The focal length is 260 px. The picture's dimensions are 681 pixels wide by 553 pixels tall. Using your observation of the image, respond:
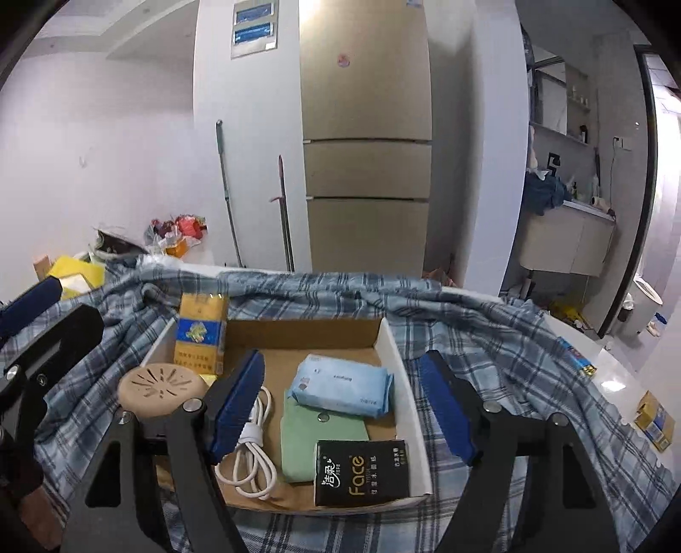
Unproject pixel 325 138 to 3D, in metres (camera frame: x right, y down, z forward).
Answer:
(-0.056, -0.591, 0.945)

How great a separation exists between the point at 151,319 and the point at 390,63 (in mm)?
1125

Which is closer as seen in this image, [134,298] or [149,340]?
[149,340]

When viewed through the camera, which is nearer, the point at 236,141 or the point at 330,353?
the point at 330,353

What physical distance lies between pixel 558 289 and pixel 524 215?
1.062m

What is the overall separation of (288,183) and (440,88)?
3.677 feet

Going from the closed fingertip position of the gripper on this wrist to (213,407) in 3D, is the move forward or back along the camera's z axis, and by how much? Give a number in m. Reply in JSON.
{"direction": "back", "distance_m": 0.059}

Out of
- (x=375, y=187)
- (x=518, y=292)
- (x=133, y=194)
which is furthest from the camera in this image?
(x=133, y=194)

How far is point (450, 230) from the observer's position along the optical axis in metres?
1.490

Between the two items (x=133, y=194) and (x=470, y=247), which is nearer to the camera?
(x=470, y=247)

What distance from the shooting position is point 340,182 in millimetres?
1036

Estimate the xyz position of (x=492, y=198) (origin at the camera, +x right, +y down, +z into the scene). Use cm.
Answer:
(70.8, -40.0, 101.9)

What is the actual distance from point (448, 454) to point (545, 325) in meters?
0.185

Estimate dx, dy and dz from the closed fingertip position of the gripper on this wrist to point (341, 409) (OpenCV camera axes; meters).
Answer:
(0.000, 0.066, 0.067)

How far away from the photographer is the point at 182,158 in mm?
2605

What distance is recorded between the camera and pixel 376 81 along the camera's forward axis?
31.37 inches

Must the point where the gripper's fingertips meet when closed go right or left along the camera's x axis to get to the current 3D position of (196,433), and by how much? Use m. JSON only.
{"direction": "left", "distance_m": 0.043}

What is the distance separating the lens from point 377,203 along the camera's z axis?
1060 mm

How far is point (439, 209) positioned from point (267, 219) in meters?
1.123

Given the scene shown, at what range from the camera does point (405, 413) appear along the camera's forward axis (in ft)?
0.588

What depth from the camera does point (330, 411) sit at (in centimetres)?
20.8

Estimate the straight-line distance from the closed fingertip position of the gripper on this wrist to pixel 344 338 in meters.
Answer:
0.147

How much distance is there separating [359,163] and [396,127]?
8.44 inches

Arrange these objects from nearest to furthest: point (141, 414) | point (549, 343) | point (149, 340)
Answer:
point (141, 414)
point (549, 343)
point (149, 340)

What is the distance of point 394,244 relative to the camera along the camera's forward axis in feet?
3.753

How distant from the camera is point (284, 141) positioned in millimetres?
1414

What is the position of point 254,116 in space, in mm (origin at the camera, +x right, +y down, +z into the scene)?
(-536, -1060, 1343)
